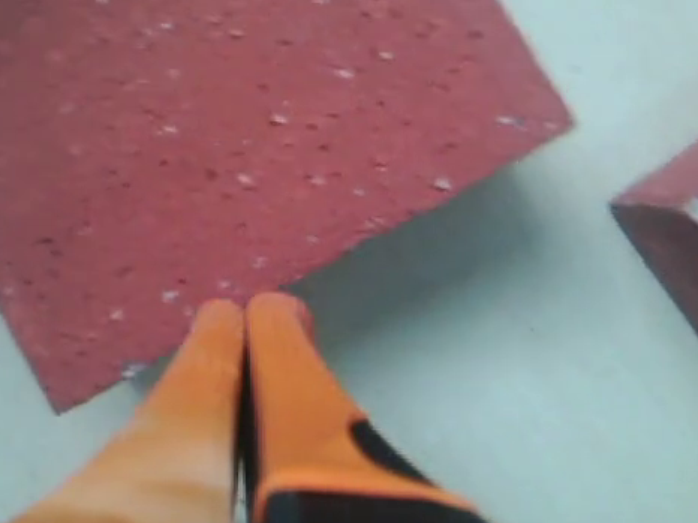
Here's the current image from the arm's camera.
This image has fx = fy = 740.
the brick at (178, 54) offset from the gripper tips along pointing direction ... 0.046 m.
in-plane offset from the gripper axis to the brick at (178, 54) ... Left by 0.014 m, up by 0.039 m.
